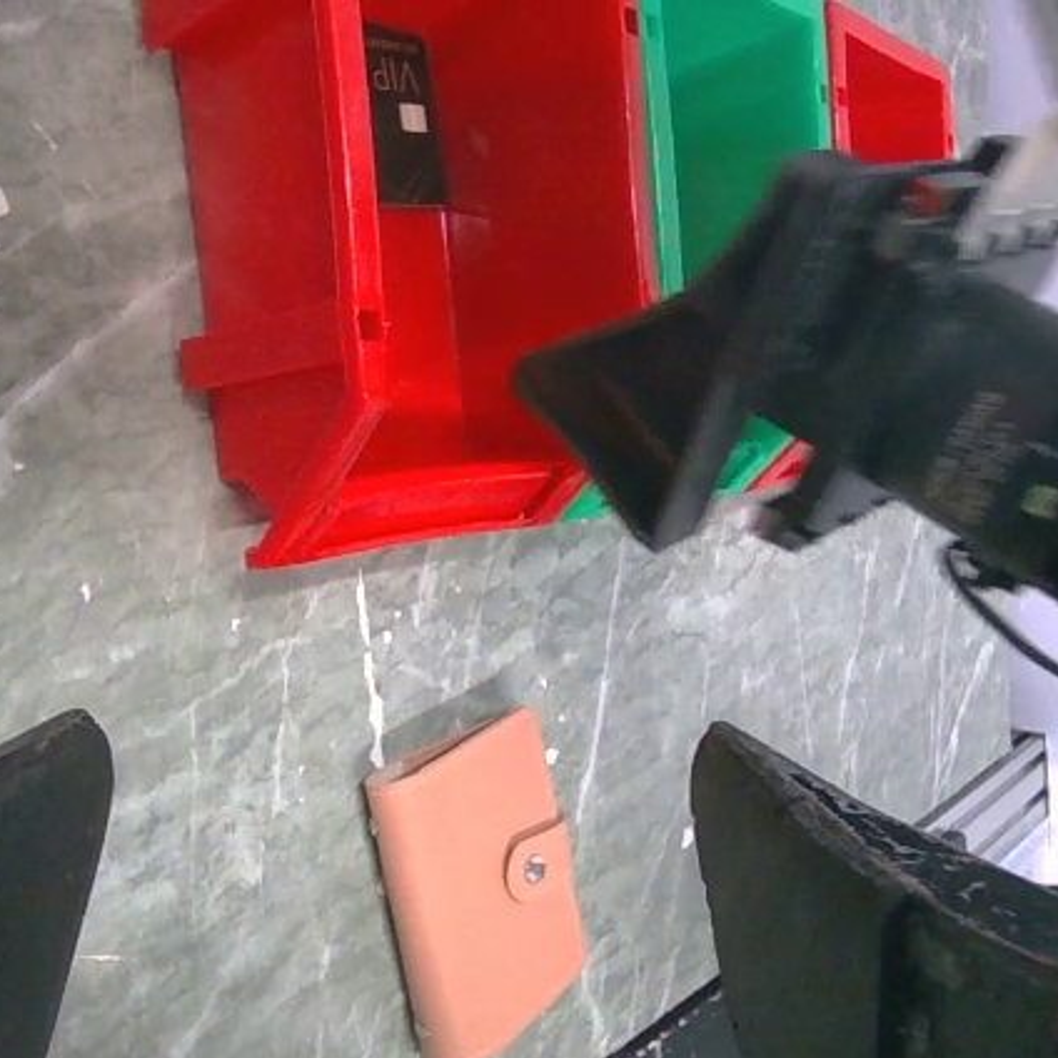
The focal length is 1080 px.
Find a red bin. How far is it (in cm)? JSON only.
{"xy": [343, 305], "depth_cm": 24.2}
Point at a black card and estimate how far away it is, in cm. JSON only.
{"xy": [400, 86], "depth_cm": 34.6}
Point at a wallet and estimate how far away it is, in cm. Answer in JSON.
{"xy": [475, 847], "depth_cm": 35.8}
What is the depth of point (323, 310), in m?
0.25
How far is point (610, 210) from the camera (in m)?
0.32
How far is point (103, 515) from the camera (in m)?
0.28
